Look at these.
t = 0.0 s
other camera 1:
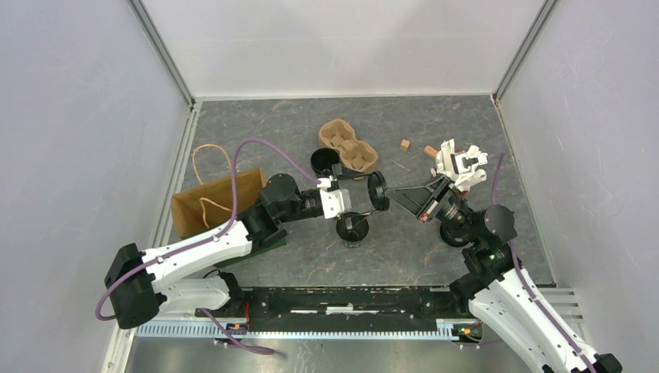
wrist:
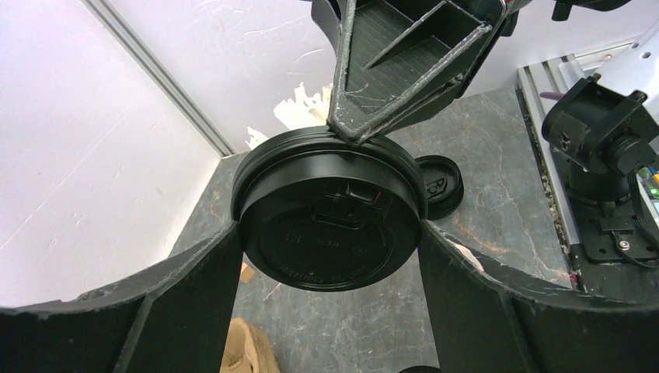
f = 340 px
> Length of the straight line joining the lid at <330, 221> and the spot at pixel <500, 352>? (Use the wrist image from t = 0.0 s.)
7.5 cm
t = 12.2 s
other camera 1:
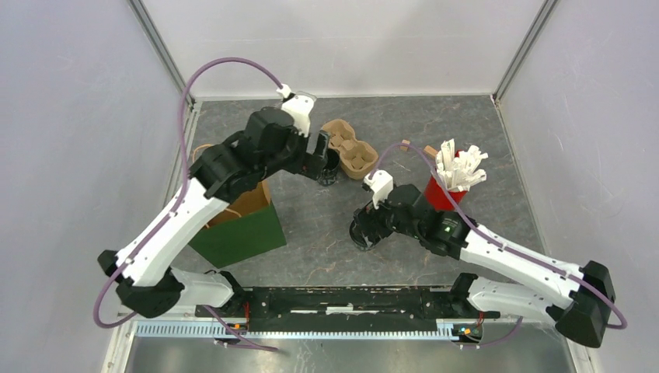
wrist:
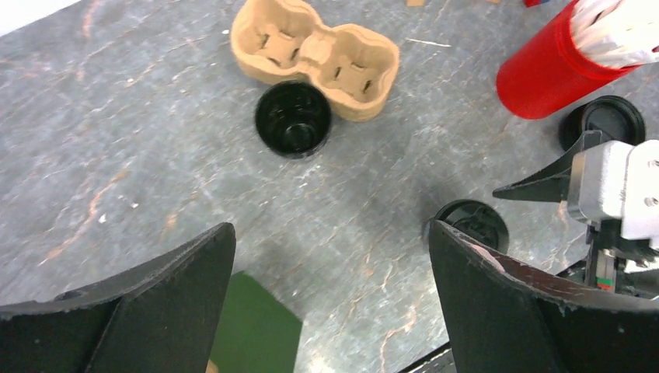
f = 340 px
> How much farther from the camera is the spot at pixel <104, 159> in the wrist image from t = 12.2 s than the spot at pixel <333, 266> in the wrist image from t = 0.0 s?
32.5 cm
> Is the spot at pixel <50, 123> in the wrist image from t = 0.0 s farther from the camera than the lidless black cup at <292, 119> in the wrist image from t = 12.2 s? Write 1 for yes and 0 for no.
1
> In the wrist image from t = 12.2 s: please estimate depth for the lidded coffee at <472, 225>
37.8 cm
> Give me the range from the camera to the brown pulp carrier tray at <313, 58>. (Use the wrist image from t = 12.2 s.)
41.9 cm
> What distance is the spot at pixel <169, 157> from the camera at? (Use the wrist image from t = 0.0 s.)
78.0 cm
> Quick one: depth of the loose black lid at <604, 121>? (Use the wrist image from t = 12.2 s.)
46.2 cm
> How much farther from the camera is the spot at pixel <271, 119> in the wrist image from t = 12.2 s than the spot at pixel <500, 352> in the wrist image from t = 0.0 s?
34.8 cm
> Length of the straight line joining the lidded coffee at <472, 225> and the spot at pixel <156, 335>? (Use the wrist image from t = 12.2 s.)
35.6 cm
